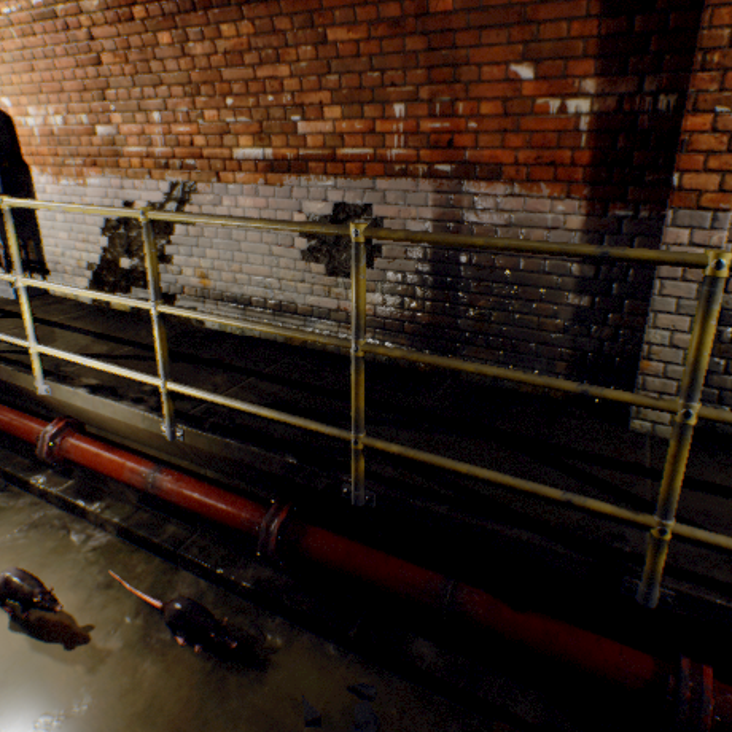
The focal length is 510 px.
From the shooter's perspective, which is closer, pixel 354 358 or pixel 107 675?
pixel 354 358

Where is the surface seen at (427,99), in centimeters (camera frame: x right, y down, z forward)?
(38, -167, 299)

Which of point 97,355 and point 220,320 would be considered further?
point 97,355

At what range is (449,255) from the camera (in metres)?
3.34

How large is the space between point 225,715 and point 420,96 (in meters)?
3.47

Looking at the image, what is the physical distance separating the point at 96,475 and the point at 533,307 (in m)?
3.34

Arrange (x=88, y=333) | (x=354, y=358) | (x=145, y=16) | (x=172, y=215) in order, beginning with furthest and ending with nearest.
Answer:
(x=88, y=333) → (x=145, y=16) → (x=172, y=215) → (x=354, y=358)

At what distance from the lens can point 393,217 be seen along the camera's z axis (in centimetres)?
340

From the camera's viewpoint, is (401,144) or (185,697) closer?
(185,697)

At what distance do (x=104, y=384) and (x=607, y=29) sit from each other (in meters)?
3.72

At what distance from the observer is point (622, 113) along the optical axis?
101 inches

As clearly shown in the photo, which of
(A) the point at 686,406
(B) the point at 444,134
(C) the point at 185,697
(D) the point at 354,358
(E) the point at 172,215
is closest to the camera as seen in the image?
(A) the point at 686,406

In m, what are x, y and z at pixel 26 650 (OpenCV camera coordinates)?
(-1.78, 1.46, 2.90)

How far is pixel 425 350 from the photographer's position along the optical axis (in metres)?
3.70

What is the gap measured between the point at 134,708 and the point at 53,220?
4.59 meters

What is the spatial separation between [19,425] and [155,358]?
1.15m

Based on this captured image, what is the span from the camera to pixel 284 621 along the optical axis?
10.0ft

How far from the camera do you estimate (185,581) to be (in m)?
3.31

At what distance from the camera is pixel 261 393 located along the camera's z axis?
3.43 metres

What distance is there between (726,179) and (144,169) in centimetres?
428

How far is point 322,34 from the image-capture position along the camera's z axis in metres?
3.07

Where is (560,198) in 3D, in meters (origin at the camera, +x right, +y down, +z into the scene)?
(1.15, -1.00, 2.89)

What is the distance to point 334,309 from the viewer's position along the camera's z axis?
155 inches
